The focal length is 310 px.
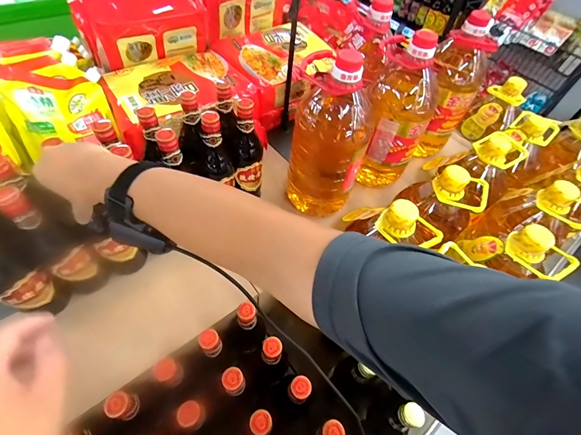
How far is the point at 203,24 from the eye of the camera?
2.398 feet

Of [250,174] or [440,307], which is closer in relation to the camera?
[440,307]

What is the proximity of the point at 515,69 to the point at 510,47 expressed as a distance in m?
0.190

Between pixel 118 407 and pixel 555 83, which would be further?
pixel 555 83

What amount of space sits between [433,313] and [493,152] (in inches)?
26.28

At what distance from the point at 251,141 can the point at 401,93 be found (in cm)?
33.2

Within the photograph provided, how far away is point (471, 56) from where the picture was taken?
2.302 feet

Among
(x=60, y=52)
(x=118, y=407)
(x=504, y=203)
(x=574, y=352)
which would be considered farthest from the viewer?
(x=504, y=203)

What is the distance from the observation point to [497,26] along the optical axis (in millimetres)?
1478

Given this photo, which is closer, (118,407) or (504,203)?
(118,407)

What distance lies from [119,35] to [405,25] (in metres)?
1.888

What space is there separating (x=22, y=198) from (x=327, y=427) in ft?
1.616

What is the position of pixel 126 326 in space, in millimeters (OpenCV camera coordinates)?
(-298, 198, 560)

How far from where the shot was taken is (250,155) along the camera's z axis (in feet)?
1.992

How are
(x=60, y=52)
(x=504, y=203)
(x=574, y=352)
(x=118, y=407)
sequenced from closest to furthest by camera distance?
1. (x=574, y=352)
2. (x=118, y=407)
3. (x=60, y=52)
4. (x=504, y=203)

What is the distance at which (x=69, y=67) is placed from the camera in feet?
1.882

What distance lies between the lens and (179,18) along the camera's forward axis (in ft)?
2.245

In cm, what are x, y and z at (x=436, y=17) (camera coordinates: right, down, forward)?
(86.7, -119.3, 184.0)

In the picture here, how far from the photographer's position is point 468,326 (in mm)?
194

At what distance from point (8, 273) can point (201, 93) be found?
47.0cm

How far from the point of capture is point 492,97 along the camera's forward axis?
2.980 ft

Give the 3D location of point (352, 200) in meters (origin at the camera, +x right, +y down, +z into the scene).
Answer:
(0.150, -0.041, 0.755)

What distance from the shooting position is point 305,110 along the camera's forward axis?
0.599 metres
